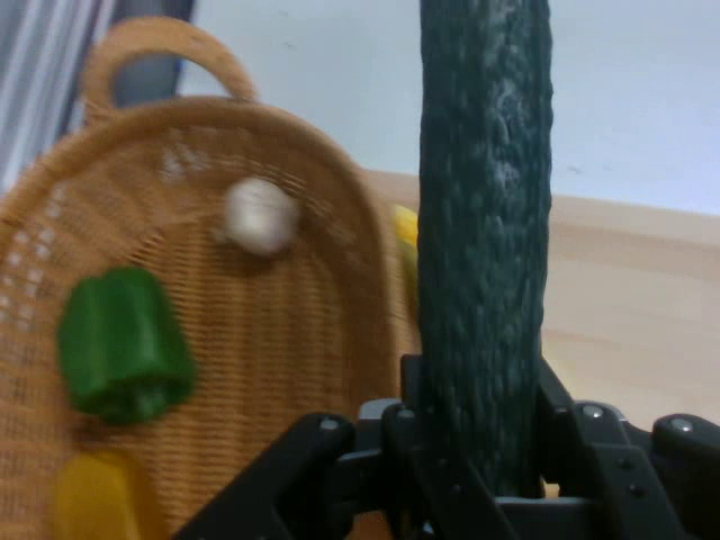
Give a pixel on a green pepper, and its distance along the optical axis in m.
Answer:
(118,343), 0.373 m

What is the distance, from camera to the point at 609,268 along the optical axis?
41.5 centimetres

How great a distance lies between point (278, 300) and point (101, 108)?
159mm

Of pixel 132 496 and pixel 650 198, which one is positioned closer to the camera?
pixel 132 496

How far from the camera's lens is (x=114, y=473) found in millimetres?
360

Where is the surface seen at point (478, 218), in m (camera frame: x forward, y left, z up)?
(0.141, -0.024, 0.010)

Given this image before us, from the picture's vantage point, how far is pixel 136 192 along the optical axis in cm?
46.1

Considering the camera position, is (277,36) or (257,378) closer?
(257,378)

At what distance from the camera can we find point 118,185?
1.489 feet

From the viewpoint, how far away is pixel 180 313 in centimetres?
44.3

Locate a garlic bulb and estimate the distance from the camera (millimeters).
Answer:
(261,217), 418 millimeters

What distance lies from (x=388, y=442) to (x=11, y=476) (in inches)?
13.69

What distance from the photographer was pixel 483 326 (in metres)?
0.142

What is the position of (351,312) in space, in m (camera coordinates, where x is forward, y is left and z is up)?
(0.417, 0.006, -0.026)

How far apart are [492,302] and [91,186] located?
0.371 metres

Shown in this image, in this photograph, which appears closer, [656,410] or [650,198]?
[656,410]

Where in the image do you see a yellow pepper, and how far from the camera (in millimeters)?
[96, 500], 350 millimeters

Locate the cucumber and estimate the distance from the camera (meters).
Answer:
[484,225], 0.141 meters

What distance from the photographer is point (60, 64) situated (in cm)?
59.6

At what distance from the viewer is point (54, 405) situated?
42.5cm

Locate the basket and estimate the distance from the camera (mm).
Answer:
(294, 339), 425 mm

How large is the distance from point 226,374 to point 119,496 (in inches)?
3.82
